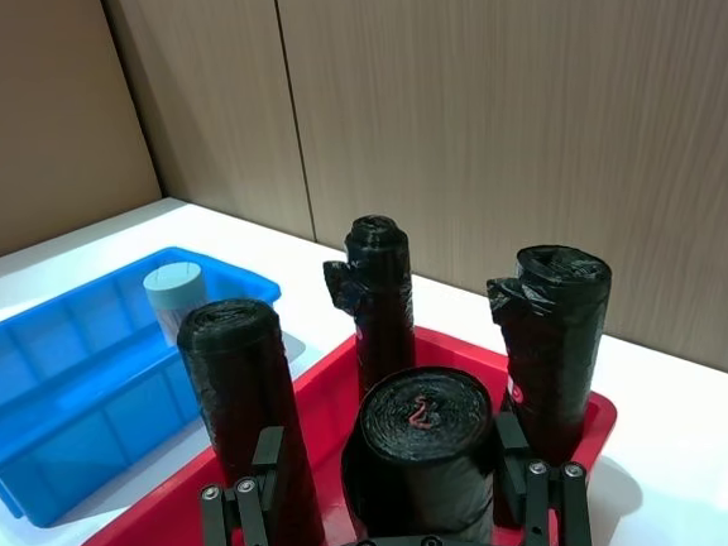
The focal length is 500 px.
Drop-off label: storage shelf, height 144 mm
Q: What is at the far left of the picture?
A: A blue plastic bin
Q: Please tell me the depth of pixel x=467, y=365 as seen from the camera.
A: About 33.1 cm.
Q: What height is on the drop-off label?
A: The label gives a height of 144 mm.
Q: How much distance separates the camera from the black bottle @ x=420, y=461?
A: About 14.4 cm.
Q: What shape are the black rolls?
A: They are cylindrical.
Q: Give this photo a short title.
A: Gripper Over Black Plastic Rolls
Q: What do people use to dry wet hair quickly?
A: A hair dryer
